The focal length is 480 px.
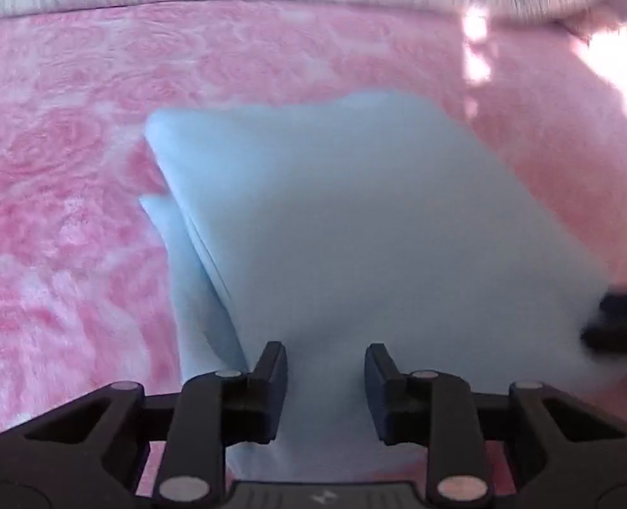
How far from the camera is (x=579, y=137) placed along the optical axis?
0.47 meters

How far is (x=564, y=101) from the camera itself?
55.0 centimetres

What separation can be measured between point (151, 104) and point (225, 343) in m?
0.32

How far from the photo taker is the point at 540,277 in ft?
0.68

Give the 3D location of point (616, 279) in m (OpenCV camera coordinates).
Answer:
(0.211, 0.019, 0.283)

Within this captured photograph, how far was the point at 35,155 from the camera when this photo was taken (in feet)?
1.07

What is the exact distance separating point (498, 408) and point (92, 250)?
0.23m

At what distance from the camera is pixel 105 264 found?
24.4 cm

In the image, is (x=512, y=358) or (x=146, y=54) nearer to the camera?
(x=512, y=358)

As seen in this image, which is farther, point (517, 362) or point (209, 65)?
point (209, 65)

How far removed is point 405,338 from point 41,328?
0.17 meters

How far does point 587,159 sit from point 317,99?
0.29 m

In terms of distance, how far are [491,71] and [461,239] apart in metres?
0.49

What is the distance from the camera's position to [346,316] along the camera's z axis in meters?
0.18

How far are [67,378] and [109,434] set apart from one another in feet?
0.45

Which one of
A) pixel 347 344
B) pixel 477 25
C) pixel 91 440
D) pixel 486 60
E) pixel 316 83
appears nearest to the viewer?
pixel 91 440

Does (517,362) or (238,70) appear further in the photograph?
(238,70)

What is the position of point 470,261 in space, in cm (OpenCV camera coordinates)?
(7.0, 0.3, 20.4)

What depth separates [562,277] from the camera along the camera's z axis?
0.21m

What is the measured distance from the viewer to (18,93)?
0.41 m

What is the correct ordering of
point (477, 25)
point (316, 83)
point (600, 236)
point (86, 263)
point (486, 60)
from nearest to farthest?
1. point (86, 263)
2. point (600, 236)
3. point (316, 83)
4. point (486, 60)
5. point (477, 25)

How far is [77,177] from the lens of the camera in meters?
0.31

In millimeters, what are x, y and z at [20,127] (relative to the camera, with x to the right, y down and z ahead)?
(-266, -113, 359)
